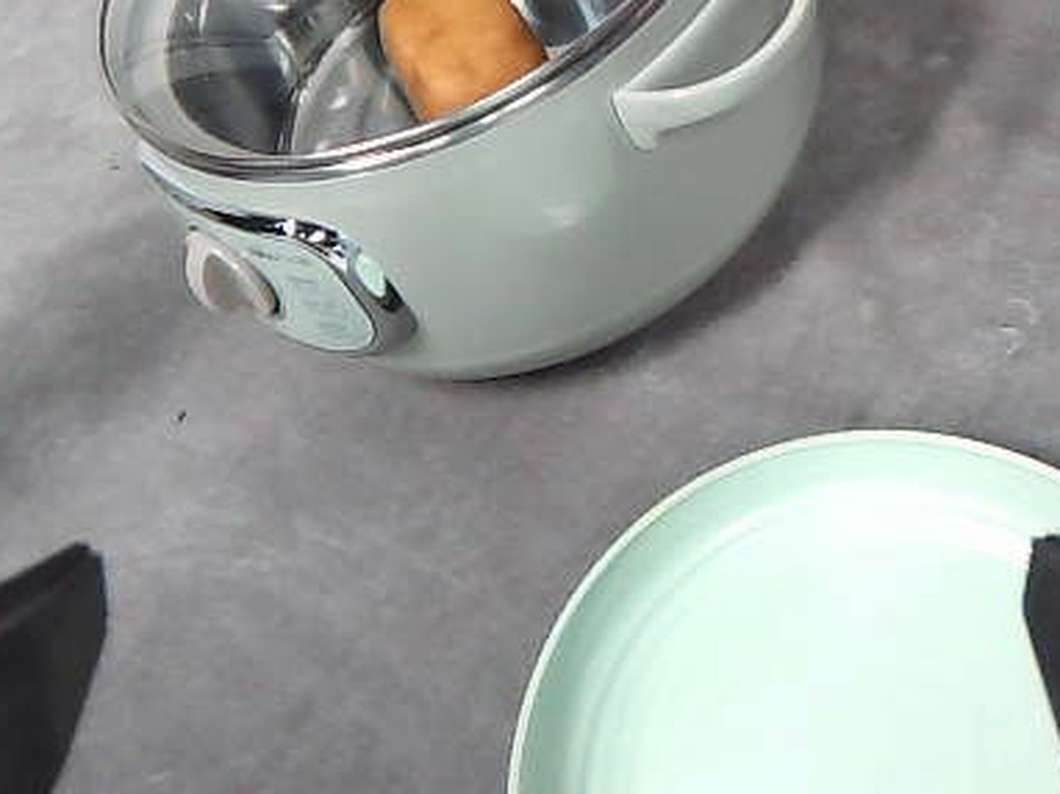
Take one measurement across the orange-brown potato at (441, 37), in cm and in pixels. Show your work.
Actual size ~ 4.8 cm
Opposite edges: (393, 62), (509, 4)
Size in pixels = sqrt((509 - 393)**2 + (62 - 4)**2) = 130 px
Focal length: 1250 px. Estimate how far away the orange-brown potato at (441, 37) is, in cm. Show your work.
Distance = focal length * actual size / size in pixels = 1250 * 4.8 / 130 = 46.2 cm
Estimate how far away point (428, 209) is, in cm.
37.4
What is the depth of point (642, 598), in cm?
38.5
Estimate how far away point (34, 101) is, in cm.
69.8
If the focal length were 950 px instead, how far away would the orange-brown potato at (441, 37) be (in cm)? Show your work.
Distance = focal length * actual size / size in pixels = 950 * 4.8 / 130 = 35.1 cm
